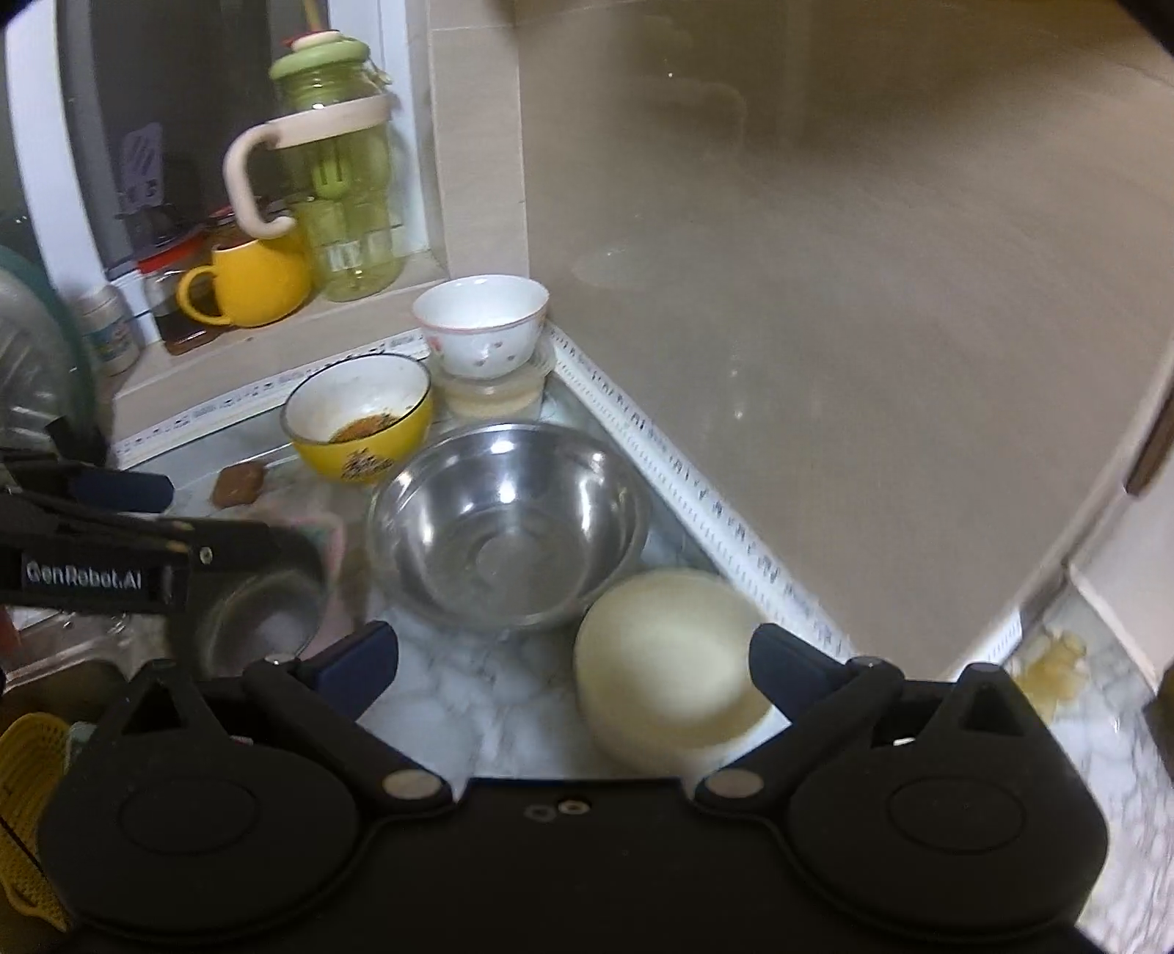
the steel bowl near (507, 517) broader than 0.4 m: No.
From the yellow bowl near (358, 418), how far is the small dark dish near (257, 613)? Somewhere around 0.22 m.
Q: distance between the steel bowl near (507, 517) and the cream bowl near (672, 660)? ~0.17 m
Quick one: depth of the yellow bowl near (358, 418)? About 0.48 m.
